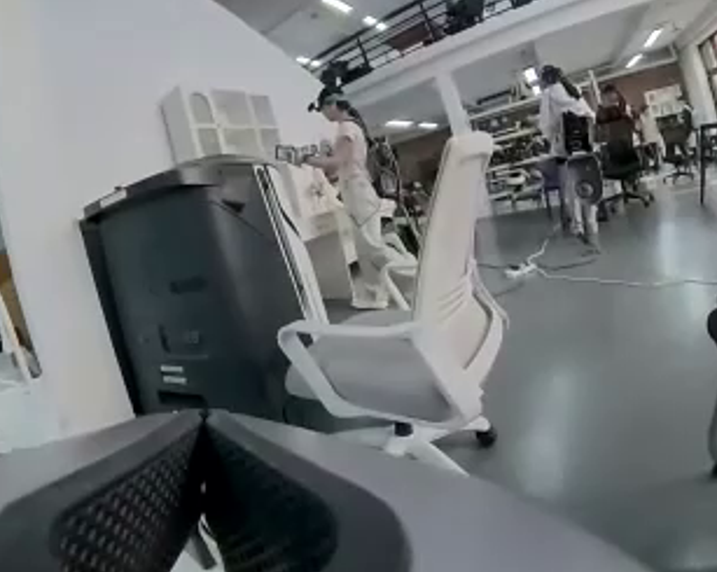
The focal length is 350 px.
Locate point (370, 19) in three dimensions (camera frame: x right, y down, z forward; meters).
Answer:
(0.563, -4.663, 5.606)

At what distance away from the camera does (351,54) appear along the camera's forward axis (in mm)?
5870

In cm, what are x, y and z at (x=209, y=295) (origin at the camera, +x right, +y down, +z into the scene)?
(-38.8, 3.1, 88.5)

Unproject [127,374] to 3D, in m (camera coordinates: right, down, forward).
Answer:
(-0.757, 0.331, 1.019)

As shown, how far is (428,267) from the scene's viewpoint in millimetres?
672

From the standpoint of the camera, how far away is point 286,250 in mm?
1138

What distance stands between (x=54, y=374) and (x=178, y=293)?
51.3cm

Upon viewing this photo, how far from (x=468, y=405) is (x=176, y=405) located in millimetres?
817

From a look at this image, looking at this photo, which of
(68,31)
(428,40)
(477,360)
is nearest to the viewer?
(477,360)

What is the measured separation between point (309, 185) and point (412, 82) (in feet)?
10.388

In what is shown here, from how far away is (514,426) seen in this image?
120.8 cm

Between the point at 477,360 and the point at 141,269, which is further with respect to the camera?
the point at 141,269

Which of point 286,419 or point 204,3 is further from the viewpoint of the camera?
point 204,3

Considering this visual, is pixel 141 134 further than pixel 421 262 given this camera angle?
Yes

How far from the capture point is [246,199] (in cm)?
95.1

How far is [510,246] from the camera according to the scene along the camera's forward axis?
153.56 inches

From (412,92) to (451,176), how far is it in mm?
5541

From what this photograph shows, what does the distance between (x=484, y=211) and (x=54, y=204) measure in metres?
5.469

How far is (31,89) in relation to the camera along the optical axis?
69.9cm

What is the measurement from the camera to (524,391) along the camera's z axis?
1.406 meters

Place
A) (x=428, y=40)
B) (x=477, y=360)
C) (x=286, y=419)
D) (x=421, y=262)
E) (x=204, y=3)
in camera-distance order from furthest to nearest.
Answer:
(x=428, y=40) > (x=204, y=3) > (x=286, y=419) > (x=477, y=360) > (x=421, y=262)

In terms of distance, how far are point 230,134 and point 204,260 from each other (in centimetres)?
180.5

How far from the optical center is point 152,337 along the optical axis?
3.116 ft
